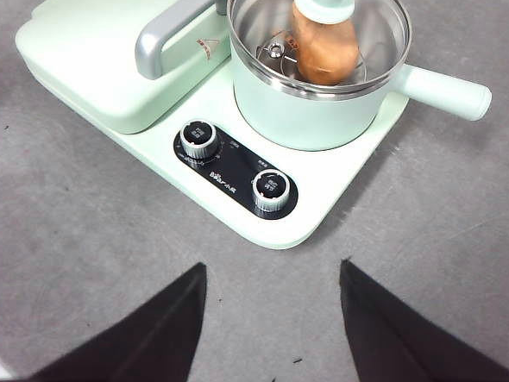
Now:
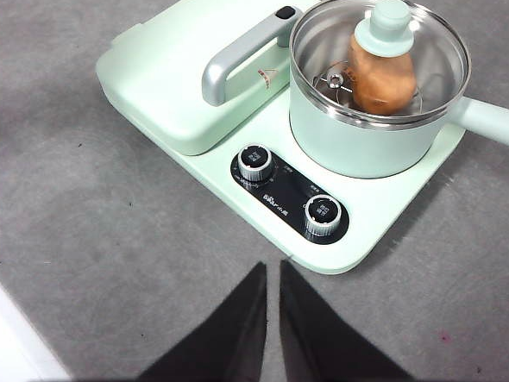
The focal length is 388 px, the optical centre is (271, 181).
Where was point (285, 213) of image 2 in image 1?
[233, 190]
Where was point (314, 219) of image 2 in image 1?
[262, 195]
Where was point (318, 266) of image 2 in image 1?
[270, 242]
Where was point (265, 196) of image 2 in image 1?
[211, 173]
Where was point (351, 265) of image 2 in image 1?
[302, 238]
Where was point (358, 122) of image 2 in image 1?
[303, 93]
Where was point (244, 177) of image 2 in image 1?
[188, 154]
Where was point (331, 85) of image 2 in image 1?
[272, 55]
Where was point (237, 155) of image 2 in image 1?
[180, 132]
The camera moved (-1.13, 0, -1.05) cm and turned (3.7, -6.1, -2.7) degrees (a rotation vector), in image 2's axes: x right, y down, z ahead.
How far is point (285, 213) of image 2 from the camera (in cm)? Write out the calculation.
In image 1: (233, 190)
Lens distortion: small
Corrected for the turn = (233, 190) rotated by (-3.7, 6.1, 2.7) degrees = (273, 214)
Disparity in x = 273 - 285 = -12 px
Pixels from centre = 273 - 271 = 2 px
Depth = (focal length · move right - pixels from centre · move ahead) / disparity = (388 · (-1.13) - 2 · (-1.05)) / (-12) = (-438.44 - (-2.1)) / (-12) = -436.34 / (-12) = 36.4 cm
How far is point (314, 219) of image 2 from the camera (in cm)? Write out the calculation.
In image 1: (262, 195)
Lens distortion: small
Corrected for the turn = (262, 195) rotated by (-3.7, 6.1, 2.7) degrees = (302, 221)
Disparity in x = 302 - 314 = -12 px
Pixels from centre = 302 - 271 = 31 px
Depth = (focal length · move right - pixels from centre · move ahead) / disparity = (388 · (-1.13) - 31 · (-1.05)) / (-12) = (-438.44 - (-32.55)) / (-12) = -405.89 / (-12) = 33.8 cm
